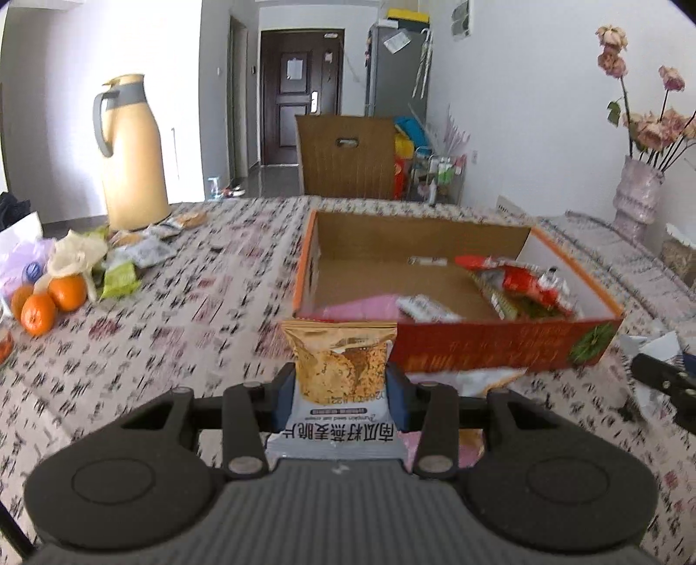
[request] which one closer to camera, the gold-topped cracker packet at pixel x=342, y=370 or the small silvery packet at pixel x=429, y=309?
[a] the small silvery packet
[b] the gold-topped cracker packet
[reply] b
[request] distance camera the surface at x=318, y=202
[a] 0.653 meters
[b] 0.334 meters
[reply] a
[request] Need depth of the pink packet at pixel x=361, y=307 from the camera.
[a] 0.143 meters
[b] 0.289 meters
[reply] b
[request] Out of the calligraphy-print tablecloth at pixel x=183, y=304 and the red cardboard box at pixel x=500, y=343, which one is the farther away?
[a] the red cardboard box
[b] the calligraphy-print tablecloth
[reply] b
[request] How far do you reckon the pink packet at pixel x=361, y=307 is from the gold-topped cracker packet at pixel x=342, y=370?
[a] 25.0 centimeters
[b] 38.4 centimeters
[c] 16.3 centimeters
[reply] c
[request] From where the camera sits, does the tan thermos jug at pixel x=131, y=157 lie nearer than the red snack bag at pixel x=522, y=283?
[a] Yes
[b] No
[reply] b
